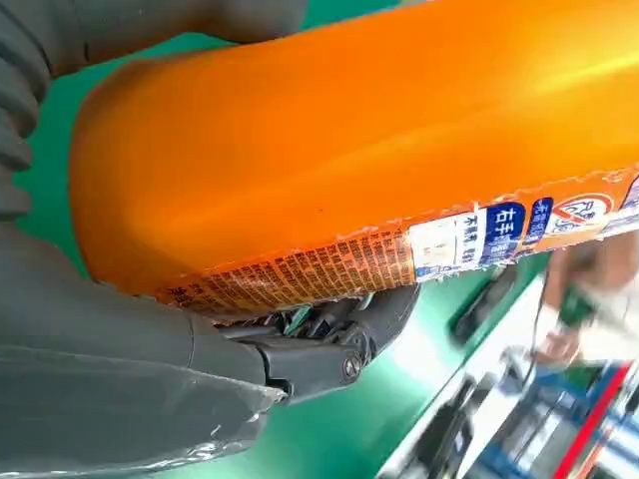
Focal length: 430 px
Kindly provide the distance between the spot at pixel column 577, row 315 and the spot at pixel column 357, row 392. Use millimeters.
461 mm
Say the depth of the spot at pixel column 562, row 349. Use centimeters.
78.8 cm
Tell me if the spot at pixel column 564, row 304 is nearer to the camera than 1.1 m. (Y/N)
Y
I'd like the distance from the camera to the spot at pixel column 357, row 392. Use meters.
0.559 m
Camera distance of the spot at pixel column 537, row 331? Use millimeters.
799 mm
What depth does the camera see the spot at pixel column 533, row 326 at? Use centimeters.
82.3 cm
